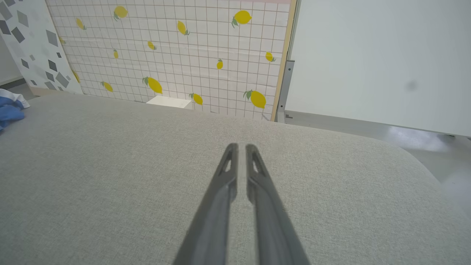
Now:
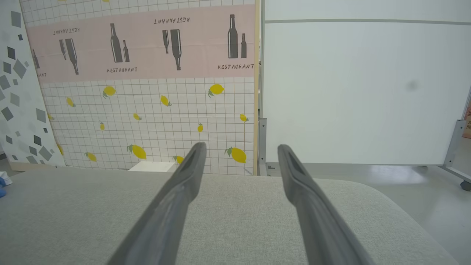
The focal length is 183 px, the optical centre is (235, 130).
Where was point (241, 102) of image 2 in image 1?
[270, 37]
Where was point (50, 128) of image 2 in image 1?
[63, 53]
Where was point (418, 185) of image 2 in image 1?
[437, 153]
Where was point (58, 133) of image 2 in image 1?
[72, 58]
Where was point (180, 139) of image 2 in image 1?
[198, 76]
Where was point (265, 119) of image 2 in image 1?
[292, 62]
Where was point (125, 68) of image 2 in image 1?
out of view
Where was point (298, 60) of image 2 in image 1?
out of view
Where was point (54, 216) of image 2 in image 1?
[73, 142]
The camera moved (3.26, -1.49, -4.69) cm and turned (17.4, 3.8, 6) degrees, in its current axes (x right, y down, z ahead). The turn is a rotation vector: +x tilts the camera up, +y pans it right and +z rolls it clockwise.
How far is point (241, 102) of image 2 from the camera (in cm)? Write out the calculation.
Same point in image 1: (270, 37)
Lens distortion: small
Corrected for the turn = (270, 37) rotated by (-17.4, -3.8, -6) degrees = (249, 98)
Disparity in x = 249 - 241 = 8 px, too small to triangulate
Depth by eye: about 91.3 cm
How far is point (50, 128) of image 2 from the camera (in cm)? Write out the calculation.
Same point in image 1: (63, 53)
Lens distortion: too large to triangulate
Depth by eye: about 109.2 cm
